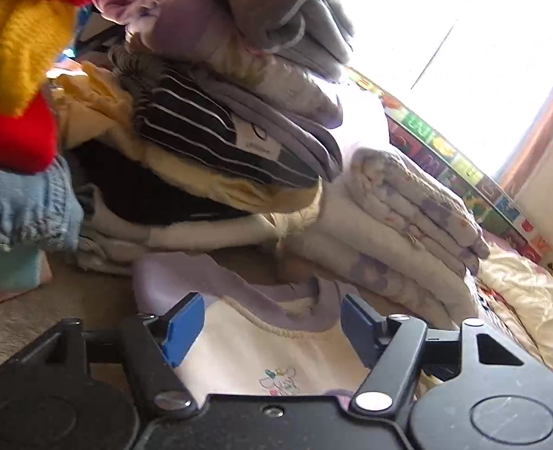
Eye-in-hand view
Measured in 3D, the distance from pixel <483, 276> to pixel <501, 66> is 126.2 cm.
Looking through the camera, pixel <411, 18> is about 153.5 cm away.
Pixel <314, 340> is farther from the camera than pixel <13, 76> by 17.1 cm.
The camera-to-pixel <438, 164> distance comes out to 161.0 cm.
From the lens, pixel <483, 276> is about 109.5 cm away.
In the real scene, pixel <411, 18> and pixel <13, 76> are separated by 200.1 cm, point to point.
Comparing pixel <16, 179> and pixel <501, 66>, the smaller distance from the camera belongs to pixel <16, 179>.
